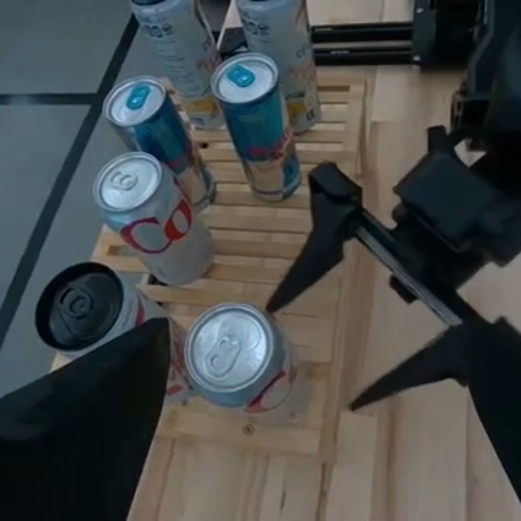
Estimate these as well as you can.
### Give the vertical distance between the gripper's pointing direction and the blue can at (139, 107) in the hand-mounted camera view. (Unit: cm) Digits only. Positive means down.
-4.7

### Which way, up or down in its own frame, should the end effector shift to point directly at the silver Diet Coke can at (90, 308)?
down

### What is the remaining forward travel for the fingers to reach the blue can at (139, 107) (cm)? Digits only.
28.4

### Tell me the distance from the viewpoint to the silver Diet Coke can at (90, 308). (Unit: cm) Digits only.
26.3

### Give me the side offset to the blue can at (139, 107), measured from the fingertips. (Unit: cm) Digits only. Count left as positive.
+12.4

